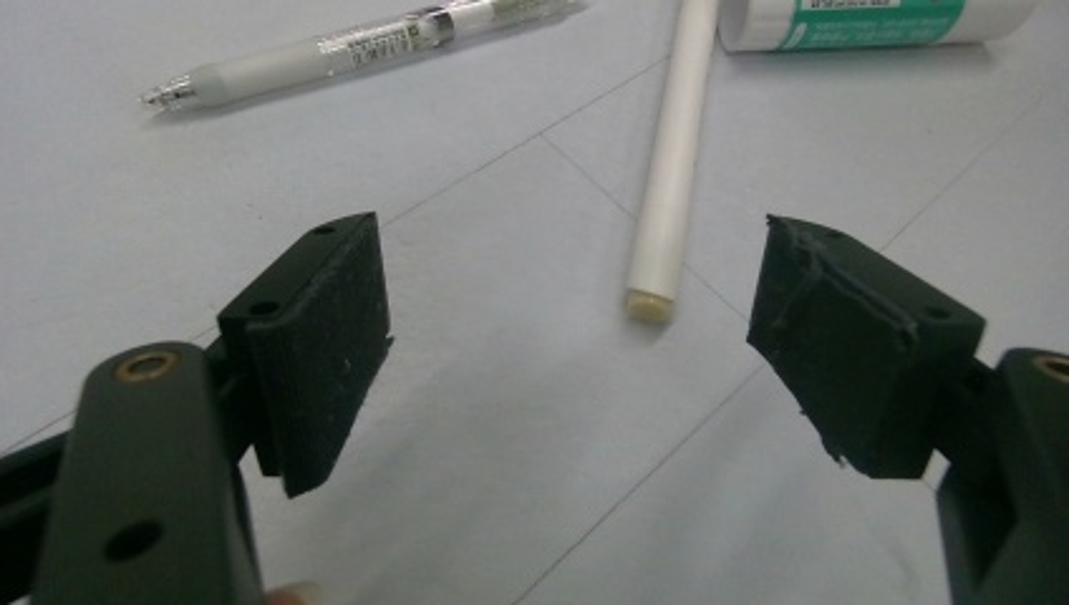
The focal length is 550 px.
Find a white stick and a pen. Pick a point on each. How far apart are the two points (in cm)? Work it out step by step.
White stick: pixel (669, 162), depth: about 15.8 cm
Pen: pixel (366, 46), depth: about 17.3 cm
Offset across the image: about 10.1 cm
Depth offset = 17.3 - 15.8 = 1.5 cm
Straight-line distance = sqrt(offset across the image^2 + depth offset^2) = sqrt(10.1^2 + 1.5^2) = 10.2 cm
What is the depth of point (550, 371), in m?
0.13
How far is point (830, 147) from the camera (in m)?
0.17
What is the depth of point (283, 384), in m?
0.07
